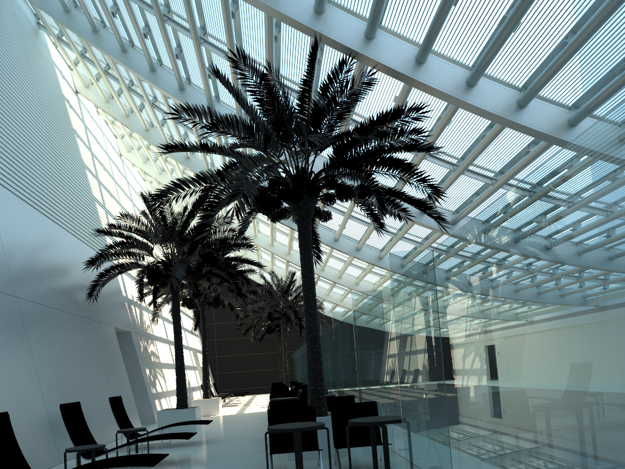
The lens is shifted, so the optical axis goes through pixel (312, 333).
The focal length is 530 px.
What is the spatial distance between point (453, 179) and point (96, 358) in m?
10.0

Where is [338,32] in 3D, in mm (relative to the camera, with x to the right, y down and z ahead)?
(441, -5127, 9054)

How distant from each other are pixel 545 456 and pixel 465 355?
1567 mm

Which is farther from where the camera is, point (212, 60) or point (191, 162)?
point (191, 162)

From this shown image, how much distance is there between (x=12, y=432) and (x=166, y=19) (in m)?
9.90

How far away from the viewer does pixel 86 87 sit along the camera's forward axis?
68.6 feet

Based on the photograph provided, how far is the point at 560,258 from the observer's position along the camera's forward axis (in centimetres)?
338

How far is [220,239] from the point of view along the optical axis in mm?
14212

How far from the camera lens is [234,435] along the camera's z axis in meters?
12.7

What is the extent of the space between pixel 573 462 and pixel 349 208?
1464 centimetres

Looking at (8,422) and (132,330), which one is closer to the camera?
(8,422)

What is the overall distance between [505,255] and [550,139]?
21.1ft

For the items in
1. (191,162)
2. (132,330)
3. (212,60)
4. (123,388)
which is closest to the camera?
(212,60)

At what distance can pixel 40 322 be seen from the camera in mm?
10962

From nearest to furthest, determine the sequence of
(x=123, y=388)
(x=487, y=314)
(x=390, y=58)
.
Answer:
(x=487, y=314)
(x=390, y=58)
(x=123, y=388)

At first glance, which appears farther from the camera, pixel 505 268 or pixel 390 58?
pixel 390 58

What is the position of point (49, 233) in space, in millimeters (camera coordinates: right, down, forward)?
(-6457, -2456, 13076)

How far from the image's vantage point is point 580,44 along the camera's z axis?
7.45m

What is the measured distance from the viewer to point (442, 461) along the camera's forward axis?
5.77 m

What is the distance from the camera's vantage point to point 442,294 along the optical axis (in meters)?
5.73

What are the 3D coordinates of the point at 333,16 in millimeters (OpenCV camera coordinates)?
(359, -5409, 9074)

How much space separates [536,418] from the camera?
12.6ft

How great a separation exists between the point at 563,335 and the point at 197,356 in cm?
3197
